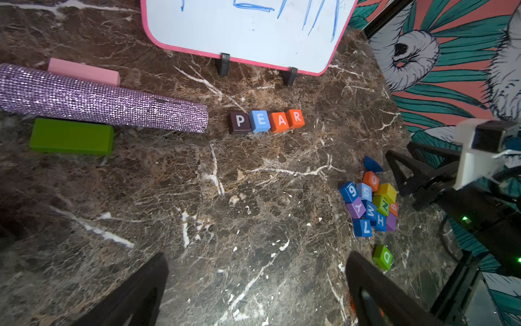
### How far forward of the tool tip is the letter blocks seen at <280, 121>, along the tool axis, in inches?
Ignoring sideways offset, the letter blocks seen at <280, 121> is ahead of the fingertips along the gripper's axis by 9.8 inches.

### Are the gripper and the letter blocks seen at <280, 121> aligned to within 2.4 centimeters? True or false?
false

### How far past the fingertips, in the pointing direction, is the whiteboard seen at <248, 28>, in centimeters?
The approach depth from the fingertips to the whiteboard seen at <248, 28> is about 27.2 centimeters.

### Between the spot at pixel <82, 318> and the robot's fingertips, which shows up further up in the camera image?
The robot's fingertips are further up in the camera image.

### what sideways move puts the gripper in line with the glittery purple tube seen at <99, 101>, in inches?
The lateral shift required before the jaws line up with the glittery purple tube seen at <99, 101> is 6.3 inches to the left.

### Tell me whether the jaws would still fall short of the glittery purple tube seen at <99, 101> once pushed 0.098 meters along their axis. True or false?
true

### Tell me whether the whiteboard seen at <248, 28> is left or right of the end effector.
The whiteboard seen at <248, 28> is positioned to the gripper's left.

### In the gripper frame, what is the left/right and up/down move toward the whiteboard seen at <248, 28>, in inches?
To line the gripper up with the whiteboard seen at <248, 28> in its own frame, it should move 0.4 inches to the left and 5.0 inches up.

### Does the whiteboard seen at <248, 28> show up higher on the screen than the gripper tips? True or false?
True.

